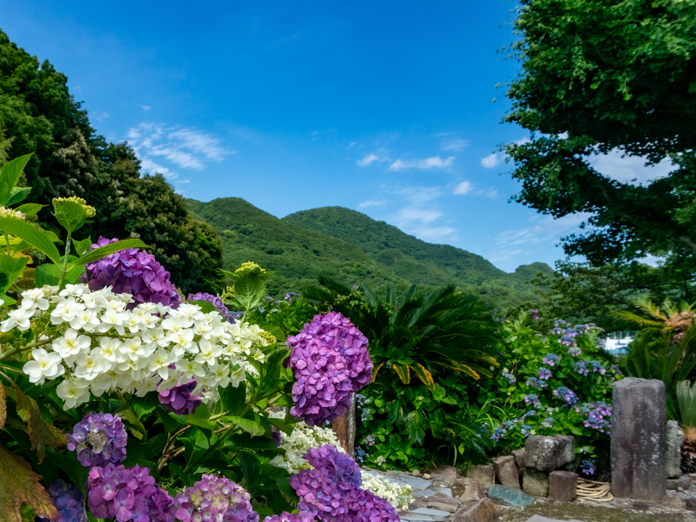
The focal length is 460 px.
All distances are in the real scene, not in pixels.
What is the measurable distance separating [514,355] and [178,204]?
56.5 ft

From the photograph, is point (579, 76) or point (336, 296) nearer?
point (336, 296)

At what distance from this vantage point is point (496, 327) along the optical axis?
470 centimetres

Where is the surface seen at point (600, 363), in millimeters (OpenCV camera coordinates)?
(2752, 1115, 4973)

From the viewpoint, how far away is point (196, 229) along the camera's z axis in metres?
20.1

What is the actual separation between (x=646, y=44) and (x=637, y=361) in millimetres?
9350

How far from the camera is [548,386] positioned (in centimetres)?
478

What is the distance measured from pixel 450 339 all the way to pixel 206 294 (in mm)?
3059

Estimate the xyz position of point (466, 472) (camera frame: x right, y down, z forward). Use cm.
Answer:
(110, 196, 423)

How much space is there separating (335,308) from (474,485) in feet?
6.61

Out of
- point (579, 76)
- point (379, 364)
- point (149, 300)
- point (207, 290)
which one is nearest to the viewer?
point (149, 300)

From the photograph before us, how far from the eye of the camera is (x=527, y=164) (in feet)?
46.7

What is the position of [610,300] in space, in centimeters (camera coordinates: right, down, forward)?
(762, 115, 1323)

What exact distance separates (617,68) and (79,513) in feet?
49.3

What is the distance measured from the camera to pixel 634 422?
162 inches

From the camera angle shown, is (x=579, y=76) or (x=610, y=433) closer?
(x=610, y=433)

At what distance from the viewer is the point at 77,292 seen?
898 millimetres

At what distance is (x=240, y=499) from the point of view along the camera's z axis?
0.96 metres

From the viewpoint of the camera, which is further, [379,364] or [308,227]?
[308,227]

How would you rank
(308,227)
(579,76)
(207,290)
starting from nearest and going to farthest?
(579,76)
(207,290)
(308,227)

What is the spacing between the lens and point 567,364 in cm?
487

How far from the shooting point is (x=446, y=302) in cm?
484

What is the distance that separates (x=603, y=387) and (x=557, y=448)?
1.11 metres
